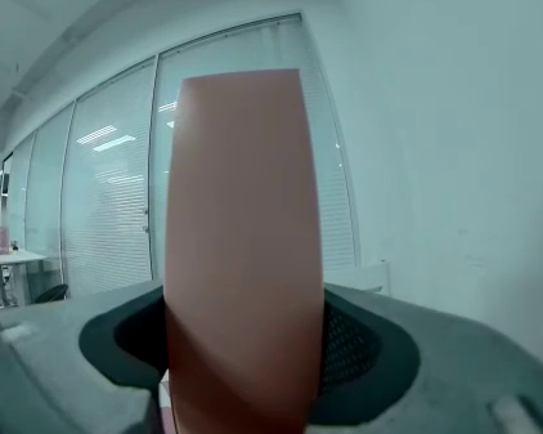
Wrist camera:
less depth (the spot at (404,44) vs the spot at (257,34)): spot at (404,44)
the spot at (171,53) z-depth (inches): 40.6
camera range to the spot at (353,299) (inches): 3.4
